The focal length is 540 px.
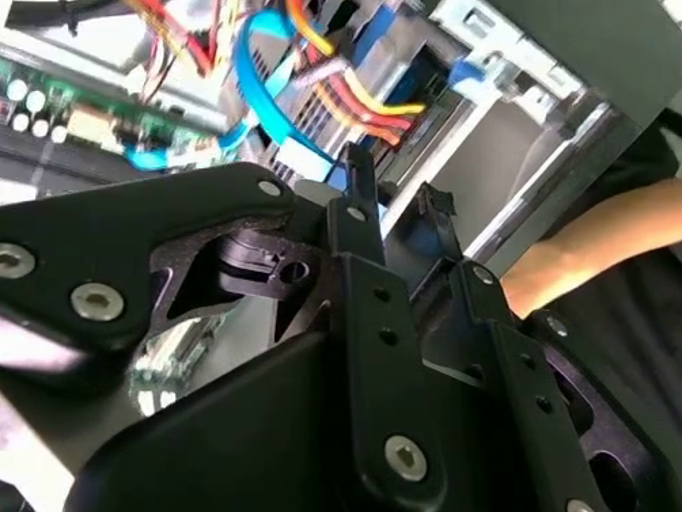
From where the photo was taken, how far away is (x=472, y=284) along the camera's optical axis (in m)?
0.12

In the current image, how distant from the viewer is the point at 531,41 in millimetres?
178

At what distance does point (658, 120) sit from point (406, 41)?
3.508ft

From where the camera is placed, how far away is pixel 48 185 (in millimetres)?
319

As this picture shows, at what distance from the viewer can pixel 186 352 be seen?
1.540 ft

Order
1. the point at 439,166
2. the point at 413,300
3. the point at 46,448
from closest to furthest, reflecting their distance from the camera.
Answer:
1. the point at 46,448
2. the point at 413,300
3. the point at 439,166

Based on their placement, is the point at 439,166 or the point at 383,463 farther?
the point at 439,166

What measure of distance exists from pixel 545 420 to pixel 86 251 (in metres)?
0.07

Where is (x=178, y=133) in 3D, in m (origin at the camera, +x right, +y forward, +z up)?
(-0.099, 0.330, 0.075)

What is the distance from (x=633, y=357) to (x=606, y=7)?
663mm

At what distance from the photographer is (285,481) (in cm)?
6.4

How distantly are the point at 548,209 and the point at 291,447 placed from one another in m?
0.20

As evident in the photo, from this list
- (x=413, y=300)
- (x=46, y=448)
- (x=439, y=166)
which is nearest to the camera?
(x=46, y=448)

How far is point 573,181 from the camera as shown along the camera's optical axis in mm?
232

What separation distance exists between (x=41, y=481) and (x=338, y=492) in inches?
1.38

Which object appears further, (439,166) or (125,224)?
(439,166)

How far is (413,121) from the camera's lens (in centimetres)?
19.8

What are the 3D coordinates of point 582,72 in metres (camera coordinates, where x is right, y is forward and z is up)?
(0.089, 0.191, 0.068)

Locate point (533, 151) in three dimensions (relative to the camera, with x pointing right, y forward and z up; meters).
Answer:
(0.088, 0.239, 0.048)

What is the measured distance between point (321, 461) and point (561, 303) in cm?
79.9

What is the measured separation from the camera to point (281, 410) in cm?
7.2

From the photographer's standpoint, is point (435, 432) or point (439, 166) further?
point (439, 166)

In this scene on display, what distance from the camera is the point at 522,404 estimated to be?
8.2 centimetres
